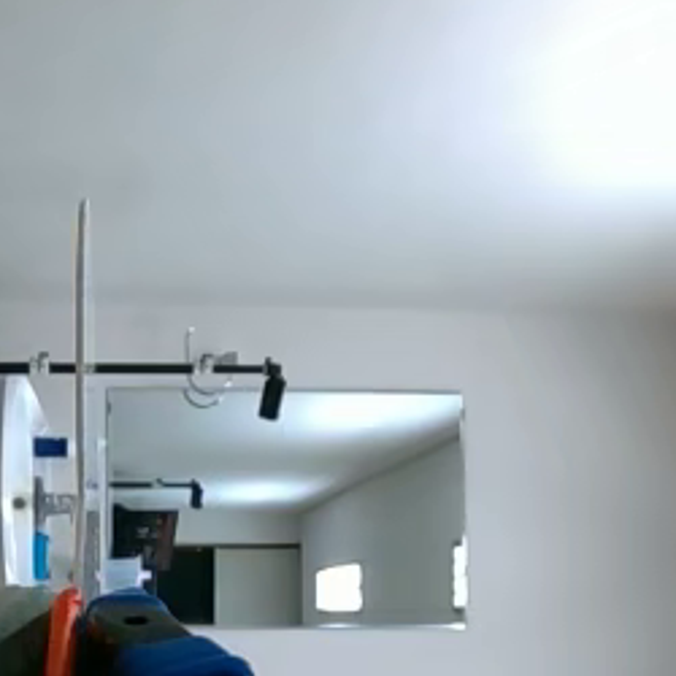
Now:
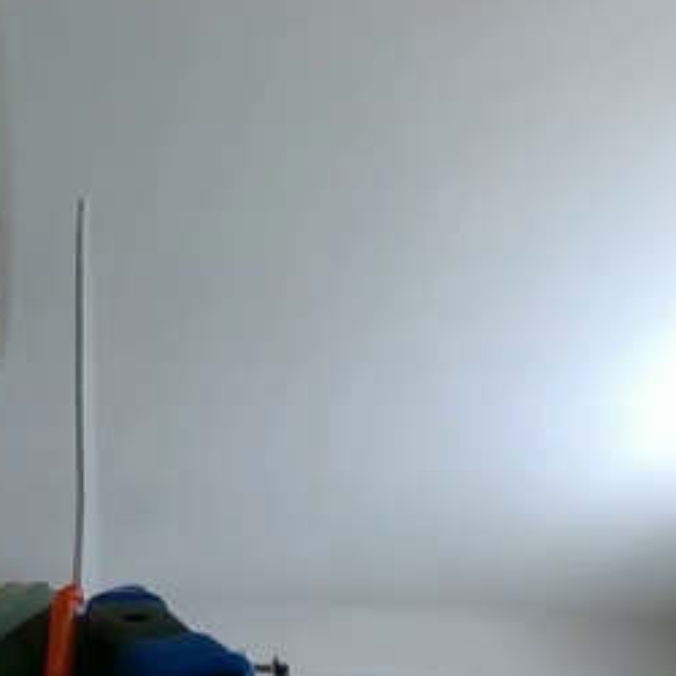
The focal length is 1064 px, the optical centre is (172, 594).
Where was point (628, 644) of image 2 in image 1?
[631, 343]
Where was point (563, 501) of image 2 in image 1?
[576, 184]
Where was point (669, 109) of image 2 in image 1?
out of view
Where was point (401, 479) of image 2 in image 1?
[403, 161]
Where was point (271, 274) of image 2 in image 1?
out of view
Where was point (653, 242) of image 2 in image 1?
out of view
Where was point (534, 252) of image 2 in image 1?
out of view
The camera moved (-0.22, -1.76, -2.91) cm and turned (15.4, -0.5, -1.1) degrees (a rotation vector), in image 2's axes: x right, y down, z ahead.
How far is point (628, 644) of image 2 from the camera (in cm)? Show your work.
Same point in image 1: (631, 343)
Lens distortion: small
Without the rotation = (631, 343) rotated by (-15.4, 0.5, 1.1) degrees = (632, 642)
Disparity in x = 632 − 628 = 4 px, too small to triangulate
Depth ≈ 261.6 cm
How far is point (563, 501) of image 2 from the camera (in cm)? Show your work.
Same point in image 1: (576, 184)
Lens distortion: small
Without the rotation = (576, 184) rotated by (-15.4, 0.5, 1.1) degrees = (566, 495)
Disparity in y = 495 − 501 = -6 px, too small to triangulate
Depth ≈ 201.1 cm
